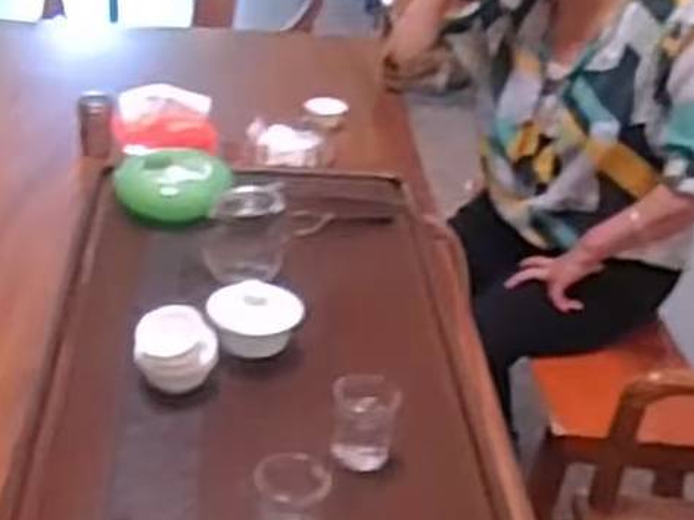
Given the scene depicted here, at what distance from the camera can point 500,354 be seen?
1.94m

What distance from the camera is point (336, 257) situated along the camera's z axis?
1.26 m

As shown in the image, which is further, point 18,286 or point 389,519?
point 18,286

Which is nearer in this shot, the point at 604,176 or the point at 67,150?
the point at 67,150

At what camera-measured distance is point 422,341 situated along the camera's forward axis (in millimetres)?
1141

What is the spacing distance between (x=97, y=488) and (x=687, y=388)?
0.78 m

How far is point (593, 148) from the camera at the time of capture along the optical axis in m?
1.72

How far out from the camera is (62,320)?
1136 mm

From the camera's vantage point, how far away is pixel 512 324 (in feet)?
6.36

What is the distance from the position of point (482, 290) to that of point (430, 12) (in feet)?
1.61

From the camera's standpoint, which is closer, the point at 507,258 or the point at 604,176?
the point at 604,176

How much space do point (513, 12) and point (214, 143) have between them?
1.972 feet

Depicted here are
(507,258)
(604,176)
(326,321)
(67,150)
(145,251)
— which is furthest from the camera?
(507,258)

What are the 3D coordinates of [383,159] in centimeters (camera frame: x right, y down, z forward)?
(5.1, -14.1, 156.5)

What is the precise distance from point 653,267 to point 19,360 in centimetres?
113.5

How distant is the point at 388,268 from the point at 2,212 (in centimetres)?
48.8

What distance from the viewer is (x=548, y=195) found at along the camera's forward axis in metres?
1.76

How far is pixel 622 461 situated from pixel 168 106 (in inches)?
29.57

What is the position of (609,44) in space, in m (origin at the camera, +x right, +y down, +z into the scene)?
(0.386, -0.319, 1.686)

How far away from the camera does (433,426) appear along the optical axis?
102.3cm

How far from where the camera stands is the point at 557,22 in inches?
68.03

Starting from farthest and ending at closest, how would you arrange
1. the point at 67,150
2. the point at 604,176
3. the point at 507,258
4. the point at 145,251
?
the point at 507,258 → the point at 604,176 → the point at 67,150 → the point at 145,251

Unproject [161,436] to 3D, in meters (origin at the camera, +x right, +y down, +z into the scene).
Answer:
(-0.163, 0.156, 0.958)
